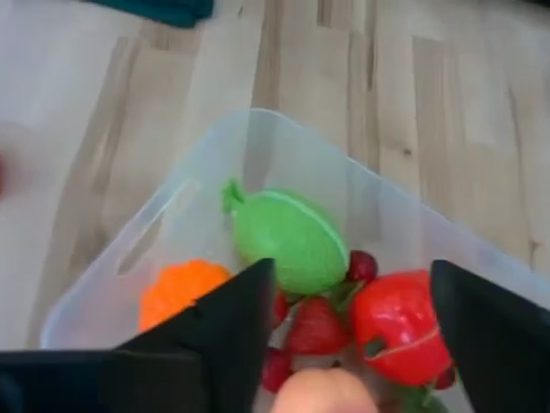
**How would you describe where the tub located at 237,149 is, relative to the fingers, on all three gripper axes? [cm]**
Left: 6.8 cm; up: 0.7 cm; forward: 15.9 cm

